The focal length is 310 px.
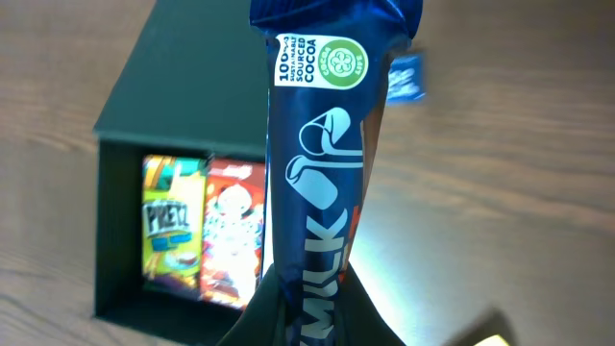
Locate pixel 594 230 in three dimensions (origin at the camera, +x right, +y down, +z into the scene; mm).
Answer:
(239, 48, 254)

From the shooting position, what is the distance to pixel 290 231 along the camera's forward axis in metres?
0.073

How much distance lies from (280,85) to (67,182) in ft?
1.497

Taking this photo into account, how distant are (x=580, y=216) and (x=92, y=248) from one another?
1.741 ft

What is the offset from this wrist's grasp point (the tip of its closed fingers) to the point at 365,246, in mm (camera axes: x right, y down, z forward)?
(60, 39, 212)

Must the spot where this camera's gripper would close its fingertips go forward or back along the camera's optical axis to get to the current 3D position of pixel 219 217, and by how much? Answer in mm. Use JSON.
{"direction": "forward", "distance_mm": 197}

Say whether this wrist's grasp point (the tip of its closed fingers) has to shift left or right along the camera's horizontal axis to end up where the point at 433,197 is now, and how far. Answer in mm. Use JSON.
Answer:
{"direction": "right", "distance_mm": 119}

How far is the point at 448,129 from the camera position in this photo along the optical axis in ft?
0.915

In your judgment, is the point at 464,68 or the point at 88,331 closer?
the point at 464,68

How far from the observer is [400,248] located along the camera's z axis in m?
0.298

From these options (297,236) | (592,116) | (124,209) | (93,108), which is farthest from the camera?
(93,108)

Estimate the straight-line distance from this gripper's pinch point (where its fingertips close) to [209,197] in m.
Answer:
0.218

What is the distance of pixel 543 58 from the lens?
0.837ft

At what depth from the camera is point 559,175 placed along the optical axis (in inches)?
10.16

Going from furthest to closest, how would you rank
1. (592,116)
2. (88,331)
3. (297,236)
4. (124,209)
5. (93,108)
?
(88,331) > (93,108) > (124,209) > (592,116) > (297,236)

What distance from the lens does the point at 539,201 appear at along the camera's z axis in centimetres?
26.4

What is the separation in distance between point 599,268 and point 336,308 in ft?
0.999

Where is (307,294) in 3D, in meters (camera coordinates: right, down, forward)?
(0.001, 0.028, 0.071)

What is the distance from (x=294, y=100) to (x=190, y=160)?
27.5 centimetres

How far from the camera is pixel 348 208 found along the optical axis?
0.239 feet

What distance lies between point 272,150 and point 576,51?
300mm

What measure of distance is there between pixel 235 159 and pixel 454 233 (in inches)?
8.32

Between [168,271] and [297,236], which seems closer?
[297,236]

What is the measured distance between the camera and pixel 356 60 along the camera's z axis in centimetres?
6.9

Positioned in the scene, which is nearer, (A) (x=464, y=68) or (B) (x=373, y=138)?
(B) (x=373, y=138)

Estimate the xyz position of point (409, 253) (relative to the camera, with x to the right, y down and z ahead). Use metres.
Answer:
(0.100, 0.078, 0.296)

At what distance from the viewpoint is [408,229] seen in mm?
295
